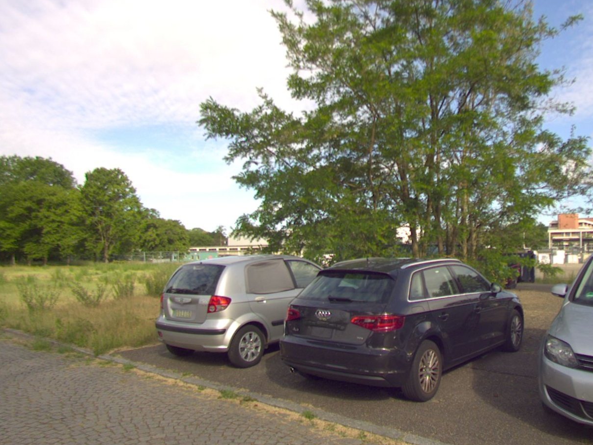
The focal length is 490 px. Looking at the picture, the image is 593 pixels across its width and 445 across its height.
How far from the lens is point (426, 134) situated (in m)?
12.0

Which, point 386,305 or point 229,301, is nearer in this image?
point 386,305

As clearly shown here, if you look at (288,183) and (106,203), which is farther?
(106,203)

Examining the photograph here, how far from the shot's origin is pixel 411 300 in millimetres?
4870

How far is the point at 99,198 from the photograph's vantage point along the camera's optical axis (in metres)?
57.7

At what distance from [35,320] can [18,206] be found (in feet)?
209

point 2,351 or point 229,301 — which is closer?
point 229,301

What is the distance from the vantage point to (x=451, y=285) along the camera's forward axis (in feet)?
18.6

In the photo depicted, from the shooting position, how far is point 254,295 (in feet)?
22.4

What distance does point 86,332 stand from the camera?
9559 millimetres

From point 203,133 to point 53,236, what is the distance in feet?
198

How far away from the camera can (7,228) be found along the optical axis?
66.2 meters

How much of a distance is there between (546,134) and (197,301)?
1393 cm

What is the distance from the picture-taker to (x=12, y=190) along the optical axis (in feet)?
226

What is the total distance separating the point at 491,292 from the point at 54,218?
68.0m

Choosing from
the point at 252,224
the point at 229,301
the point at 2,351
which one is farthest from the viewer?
the point at 252,224

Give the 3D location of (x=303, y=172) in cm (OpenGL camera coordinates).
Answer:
(17, 102, -1048)

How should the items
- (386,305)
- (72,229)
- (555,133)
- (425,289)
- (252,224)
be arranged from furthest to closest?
(72,229) → (555,133) → (252,224) → (425,289) → (386,305)

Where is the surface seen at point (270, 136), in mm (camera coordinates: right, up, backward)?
(-568, 1966, -11795)

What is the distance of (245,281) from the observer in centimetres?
685

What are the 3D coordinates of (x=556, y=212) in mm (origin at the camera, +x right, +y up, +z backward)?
(7391, 304, -13220)

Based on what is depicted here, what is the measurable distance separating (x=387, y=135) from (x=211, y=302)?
6224mm

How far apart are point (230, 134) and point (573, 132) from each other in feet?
35.6
